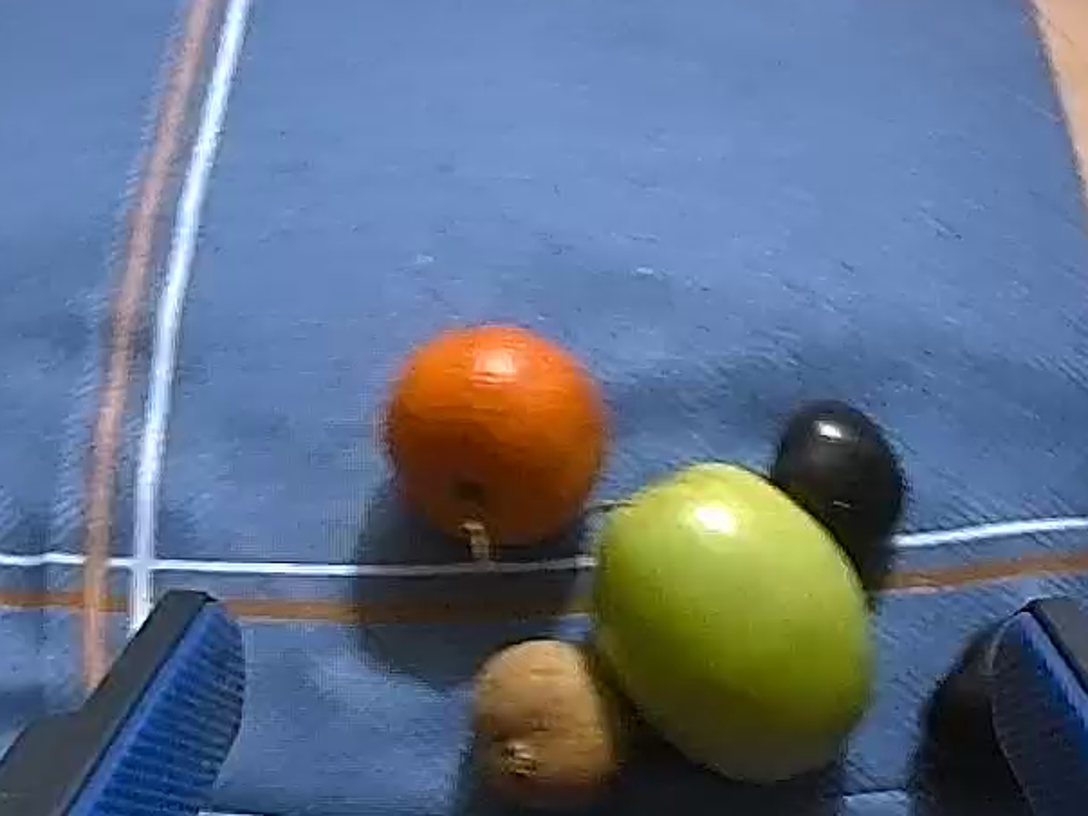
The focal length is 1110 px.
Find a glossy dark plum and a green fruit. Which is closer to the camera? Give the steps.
Glossy dark plum: at (838, 468), depth ≈ 17.9 cm
Green fruit: at (733, 621), depth ≈ 15.1 cm
Comparison: 15.1 < 17.9
Answer: green fruit
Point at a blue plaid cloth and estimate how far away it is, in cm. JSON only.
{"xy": [589, 40], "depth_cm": 24.4}
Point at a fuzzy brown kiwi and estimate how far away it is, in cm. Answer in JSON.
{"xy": [547, 721], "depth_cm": 15.8}
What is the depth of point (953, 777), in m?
0.17
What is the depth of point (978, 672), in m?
0.16
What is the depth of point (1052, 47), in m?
0.25
